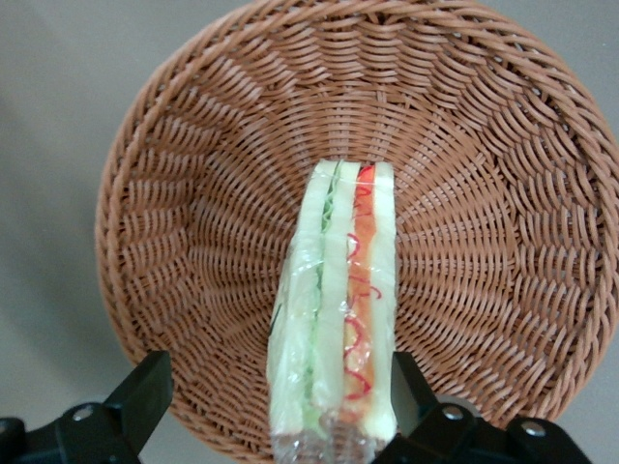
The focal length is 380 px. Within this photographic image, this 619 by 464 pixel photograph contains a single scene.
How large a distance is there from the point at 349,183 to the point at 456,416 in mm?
131

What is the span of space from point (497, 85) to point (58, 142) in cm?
29.3

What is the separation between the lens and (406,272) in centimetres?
24.9

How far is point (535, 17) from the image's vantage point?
8.47 inches

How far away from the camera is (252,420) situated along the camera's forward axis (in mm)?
254

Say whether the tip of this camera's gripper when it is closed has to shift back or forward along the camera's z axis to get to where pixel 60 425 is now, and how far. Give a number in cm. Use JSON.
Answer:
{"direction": "back", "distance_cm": 6.4}

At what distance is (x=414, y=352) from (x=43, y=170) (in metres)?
0.303

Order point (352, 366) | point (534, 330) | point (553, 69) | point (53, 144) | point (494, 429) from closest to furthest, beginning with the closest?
point (494, 429), point (352, 366), point (553, 69), point (534, 330), point (53, 144)

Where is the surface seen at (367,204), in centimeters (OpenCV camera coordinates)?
(2.8, -1.7, 19.5)

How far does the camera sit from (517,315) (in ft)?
0.781

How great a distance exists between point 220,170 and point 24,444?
17.9 cm

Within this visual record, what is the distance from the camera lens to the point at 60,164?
0.907 ft

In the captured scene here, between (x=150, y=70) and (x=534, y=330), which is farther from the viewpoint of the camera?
(x=150, y=70)

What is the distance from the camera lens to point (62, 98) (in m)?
0.265

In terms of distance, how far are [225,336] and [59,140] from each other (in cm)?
18.8

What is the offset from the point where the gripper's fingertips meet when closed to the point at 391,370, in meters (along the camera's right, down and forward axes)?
(0.043, 0.000, -0.016)

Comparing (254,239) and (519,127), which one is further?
(254,239)

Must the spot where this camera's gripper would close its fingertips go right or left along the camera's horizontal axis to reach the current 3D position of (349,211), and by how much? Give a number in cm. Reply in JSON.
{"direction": "right", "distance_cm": 3.1}

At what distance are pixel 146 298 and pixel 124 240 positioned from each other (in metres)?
0.040

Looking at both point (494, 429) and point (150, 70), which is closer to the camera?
point (494, 429)

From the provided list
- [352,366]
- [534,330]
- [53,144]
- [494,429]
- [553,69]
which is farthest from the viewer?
[53,144]

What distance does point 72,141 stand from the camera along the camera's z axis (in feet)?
0.891

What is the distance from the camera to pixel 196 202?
25.5cm

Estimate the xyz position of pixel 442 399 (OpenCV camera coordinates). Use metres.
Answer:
(0.087, 0.108, 0.248)

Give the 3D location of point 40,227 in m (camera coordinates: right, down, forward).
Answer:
(-0.212, -0.007, 0.290)

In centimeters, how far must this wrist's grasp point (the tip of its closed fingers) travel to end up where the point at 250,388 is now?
12.1

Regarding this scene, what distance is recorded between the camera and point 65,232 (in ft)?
0.945
